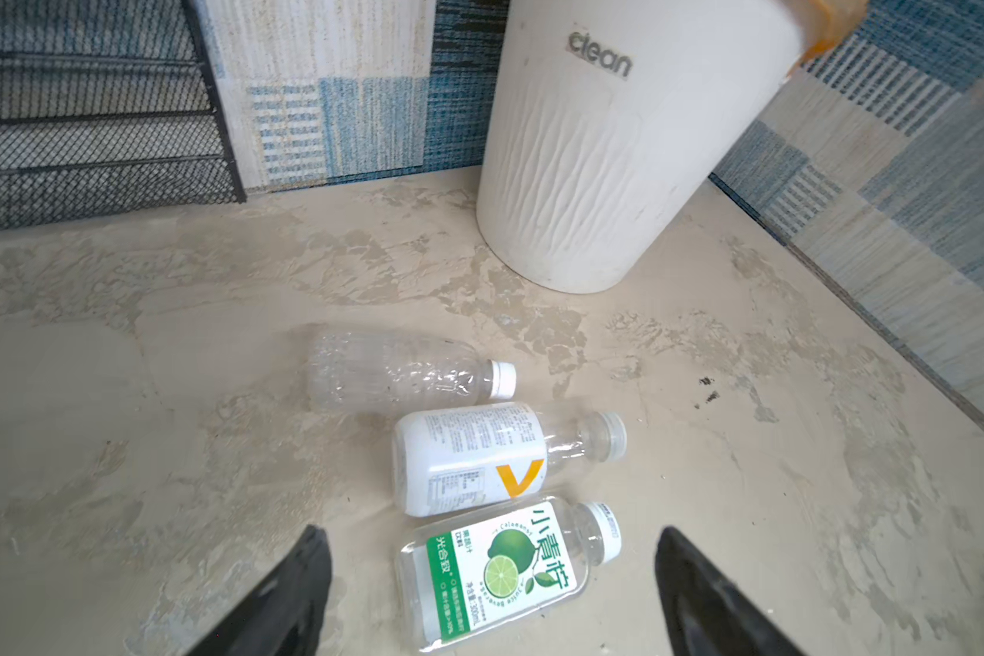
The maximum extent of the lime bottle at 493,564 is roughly 153 mm.
